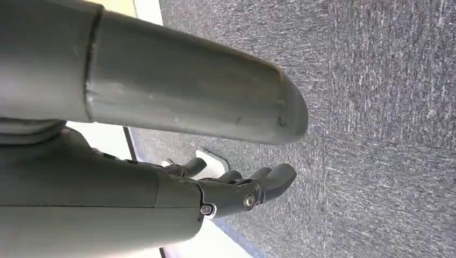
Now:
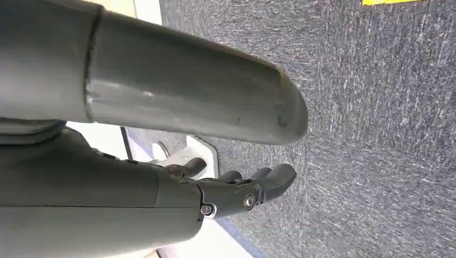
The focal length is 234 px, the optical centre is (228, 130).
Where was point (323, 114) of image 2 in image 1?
[339, 114]
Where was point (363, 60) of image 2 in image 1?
[378, 53]
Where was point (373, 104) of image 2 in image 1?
[393, 98]
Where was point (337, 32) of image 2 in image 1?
[347, 28]
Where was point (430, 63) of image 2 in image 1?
[454, 48]
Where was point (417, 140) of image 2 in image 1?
[448, 132]
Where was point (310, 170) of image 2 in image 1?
[329, 175]
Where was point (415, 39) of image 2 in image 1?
[434, 24]
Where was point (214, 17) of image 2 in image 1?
[218, 28]
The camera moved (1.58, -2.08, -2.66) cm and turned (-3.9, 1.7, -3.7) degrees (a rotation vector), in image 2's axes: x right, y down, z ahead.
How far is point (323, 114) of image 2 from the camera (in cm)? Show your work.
Same point in image 1: (339, 114)
Lens distortion: small
With the camera's turn undone = (339, 114) rotated by (3.9, -1.7, 3.7) degrees = (333, 105)
Parallax in x = 333 − 323 = 10 px
Pixels from centre = 333 − 228 = 105 px
Depth = (focal length × move right − pixels from centre × move ahead) / parallax = (234 × 1.58 − 105 × (-2.66)) / 10 = (369.72 − (-279.3)) / 10 = 649.02 / 10 = 64.9 cm
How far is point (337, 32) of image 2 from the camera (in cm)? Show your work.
Same point in image 1: (347, 28)
Lens distortion: small
With the camera's turn undone = (347, 28) rotated by (3.9, -1.7, 3.7) degrees = (349, 18)
Parallax in y = 18 − 32 = -14 px
Pixels from centre = 18 − 130 = -112 px
Depth = (focal length × move down − pixels from centre × move ahead) / parallax = (234 × (-2.08) − (-112) × (-2.66)) / (-14) = (-486.72 − 297.92) / (-14) = -784.64 / (-14) = 56.0 cm
